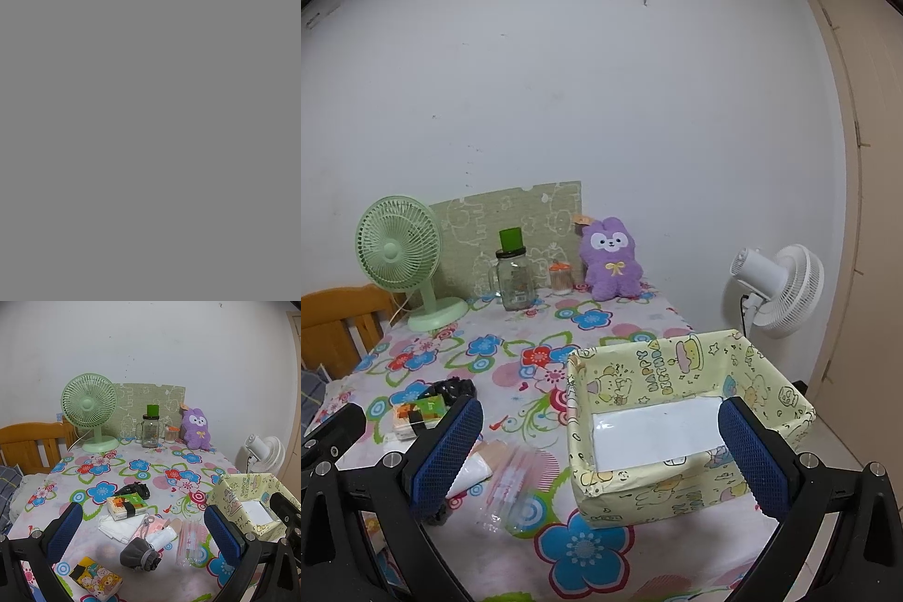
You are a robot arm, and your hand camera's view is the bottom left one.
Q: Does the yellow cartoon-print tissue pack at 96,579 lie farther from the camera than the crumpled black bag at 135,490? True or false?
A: false
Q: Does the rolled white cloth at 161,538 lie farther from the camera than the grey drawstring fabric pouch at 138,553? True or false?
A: true
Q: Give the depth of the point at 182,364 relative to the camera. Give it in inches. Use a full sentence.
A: Relative to the camera, the point at 182,364 sits at a depth of 25.1 in.
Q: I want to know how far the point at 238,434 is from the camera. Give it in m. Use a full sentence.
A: Measured from the camera, the point at 238,434 is 0.821 m away.
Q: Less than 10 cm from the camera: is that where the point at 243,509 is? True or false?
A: false
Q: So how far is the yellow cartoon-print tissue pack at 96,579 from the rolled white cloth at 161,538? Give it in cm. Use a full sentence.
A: The distance from the yellow cartoon-print tissue pack at 96,579 to the rolled white cloth at 161,538 is 13.7 cm.
